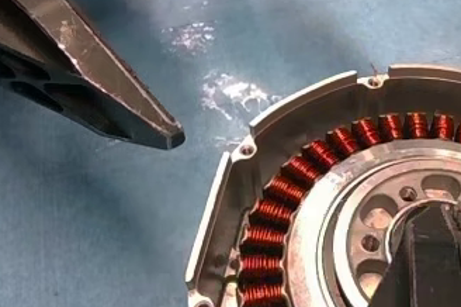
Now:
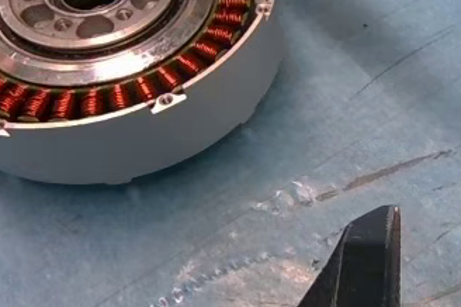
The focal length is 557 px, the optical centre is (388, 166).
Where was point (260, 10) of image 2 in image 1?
out of view
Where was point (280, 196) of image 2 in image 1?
out of view
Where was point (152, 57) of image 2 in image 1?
out of view
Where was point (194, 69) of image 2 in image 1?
out of view
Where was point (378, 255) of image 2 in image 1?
on the gripper
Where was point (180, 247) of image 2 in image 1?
out of view
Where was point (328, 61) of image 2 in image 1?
out of view
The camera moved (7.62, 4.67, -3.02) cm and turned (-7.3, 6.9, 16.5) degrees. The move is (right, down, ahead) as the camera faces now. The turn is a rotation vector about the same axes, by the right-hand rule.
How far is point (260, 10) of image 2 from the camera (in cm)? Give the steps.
In image 1: out of view, so can't triangulate
Estimated depth: about 14.0 cm
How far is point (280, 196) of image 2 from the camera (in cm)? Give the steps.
In image 1: out of view, so can't triangulate
Estimated depth: about 14.7 cm
